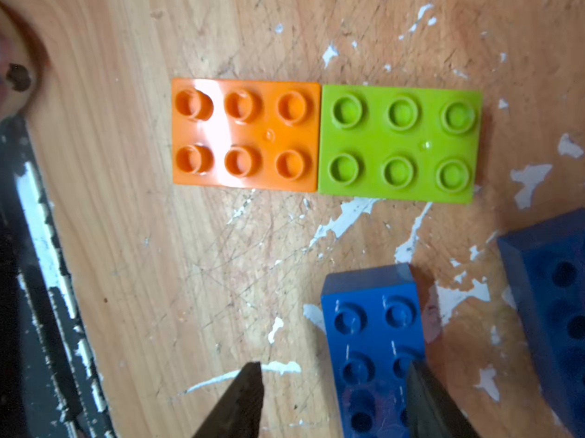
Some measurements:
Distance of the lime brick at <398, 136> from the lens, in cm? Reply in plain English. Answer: Measured from the camera, the lime brick at <398, 136> is 10.0 cm away.
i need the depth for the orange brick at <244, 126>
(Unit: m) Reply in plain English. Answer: The estimated depth of the orange brick at <244, 126> from the camera is 0.105 m.
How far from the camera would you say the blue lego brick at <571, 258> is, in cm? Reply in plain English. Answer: From where the picture was taken, the blue lego brick at <571, 258> is about 9.5 cm away.
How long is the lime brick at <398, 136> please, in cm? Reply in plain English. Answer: Based on the photo, the length of the lime brick at <398, 136> is estimated at 5.1 cm.
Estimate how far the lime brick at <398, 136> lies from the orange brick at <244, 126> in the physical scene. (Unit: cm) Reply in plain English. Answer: In the real scene, the orange brick at <244, 126> and the lime brick at <398, 136> are separated by 5.1 cm, point to point.
